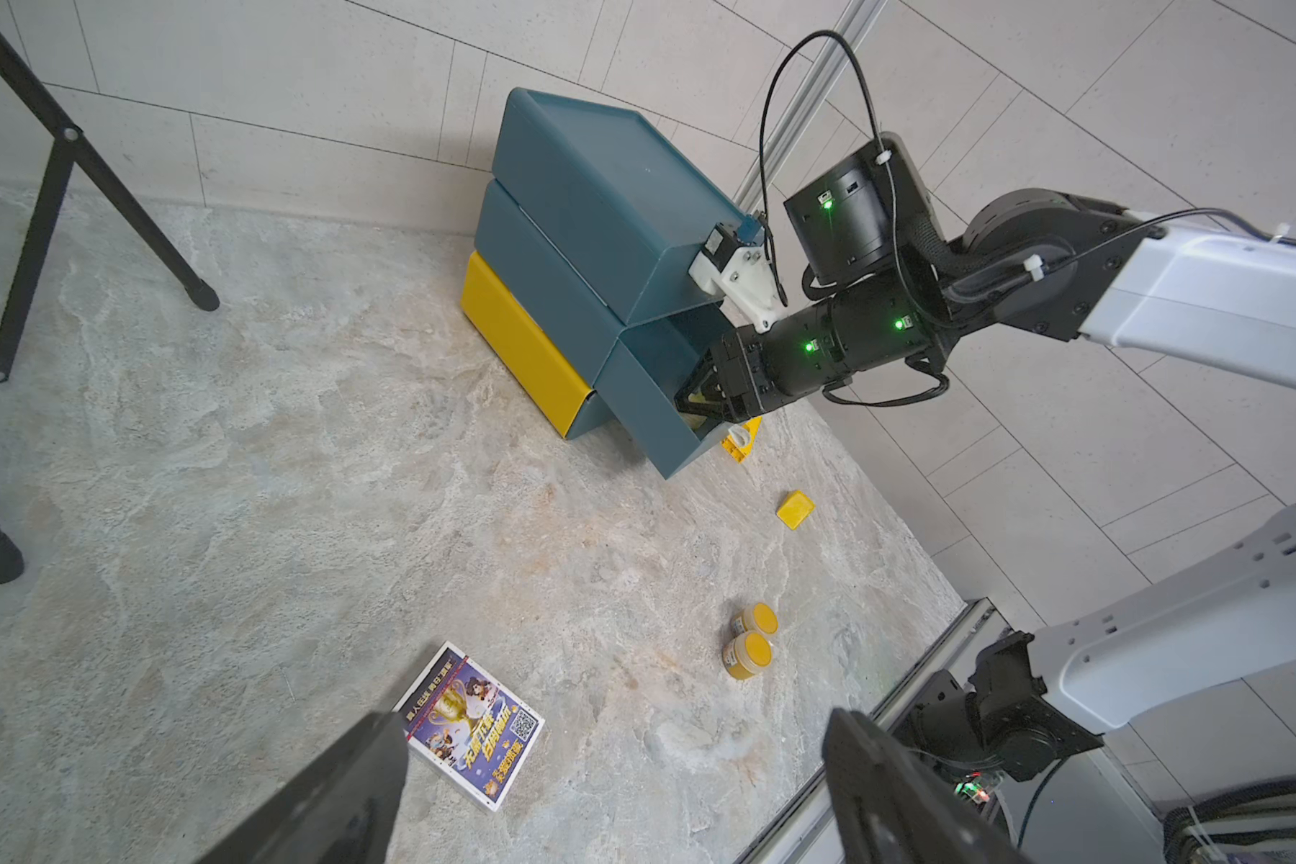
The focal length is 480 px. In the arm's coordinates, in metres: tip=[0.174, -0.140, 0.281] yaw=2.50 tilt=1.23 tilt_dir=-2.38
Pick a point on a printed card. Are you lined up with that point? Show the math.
Printed card: at (470, 726)
Going straight down, the gripper lands at: (422, 838)
Error right in the image ≈ 0.015 m
Error up in the image ≈ 0.055 m
Image right, in the arm's axes = (cos(yaw), sin(yaw)) = (cos(2.50), sin(2.50)) = (-0.801, 0.598)
Image up, in the arm's axes = (-sin(yaw), cos(yaw)) = (-0.598, -0.801)
Move = error right × image right + error up × image up = 0.015 × (-0.801, 0.598) + 0.055 × (-0.598, -0.801) = (-0.045, -0.035) m
Target = tip + move = (0.174, -0.140) + (-0.045, -0.035) = (0.129, -0.175) m
Distance to move = √((-0.045)² + (-0.035)²) = 0.057 m
Lined up (within 0.02 m)? 0.057 ≥ 0.02, so no
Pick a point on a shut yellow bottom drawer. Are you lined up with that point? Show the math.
Shut yellow bottom drawer: at (523, 344)
Going straight down, the gripper lands at: (422, 838)
Error right in the image ≈ -0.009 m, ignoring height (the point only appears right of the landing spot because of the viewpoint)
Error up in the image ≈ 0.364 m
Image right, in the arm's axes = (cos(yaw), sin(yaw)) = (cos(2.50), sin(2.50)) = (-0.801, 0.598)
Image up, in the arm's axes = (-sin(yaw), cos(yaw)) = (-0.598, -0.801)
Move = error right × image right + error up × image up = -0.009 × (-0.801, 0.598) + 0.364 × (-0.598, -0.801) = (-0.210, -0.297) m
Target = tip + move = (0.174, -0.140) + (-0.210, -0.297) = (-0.036, -0.437) m
Distance to move = √((-0.210)² + (-0.297)²) = 0.364 m
Lined up (within 0.02 m)? 0.364 ≥ 0.02, so no
